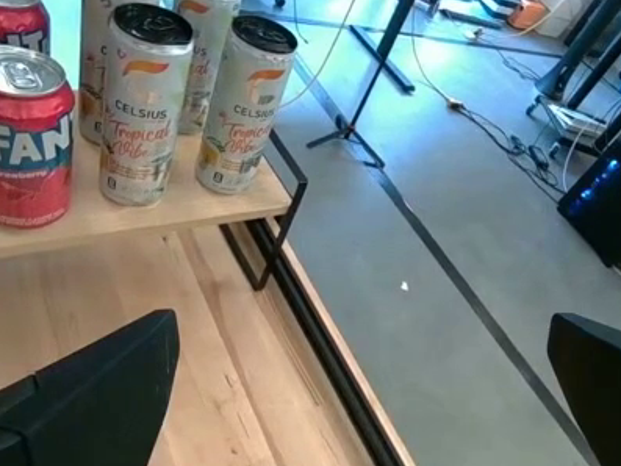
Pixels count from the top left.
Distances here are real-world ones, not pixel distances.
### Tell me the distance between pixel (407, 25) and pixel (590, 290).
2.67 meters

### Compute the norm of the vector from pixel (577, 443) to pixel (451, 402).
0.50 meters

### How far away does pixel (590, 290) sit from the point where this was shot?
2.40 meters

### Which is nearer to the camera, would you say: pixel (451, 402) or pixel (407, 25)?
Pixel (451, 402)

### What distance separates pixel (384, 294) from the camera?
1.92 meters

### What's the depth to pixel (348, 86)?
2.99 meters

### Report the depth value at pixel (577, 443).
1.72 meters

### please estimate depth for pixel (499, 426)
1.67 meters

